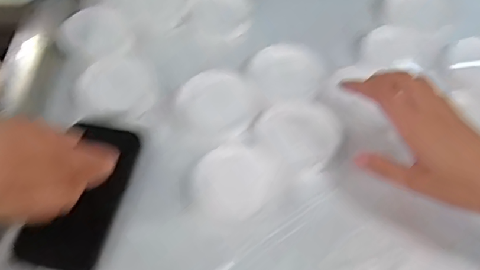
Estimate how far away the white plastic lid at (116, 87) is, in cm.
49.9
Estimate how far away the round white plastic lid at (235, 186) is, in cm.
43.0
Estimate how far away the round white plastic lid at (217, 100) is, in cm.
47.4
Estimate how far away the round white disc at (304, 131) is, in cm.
46.0
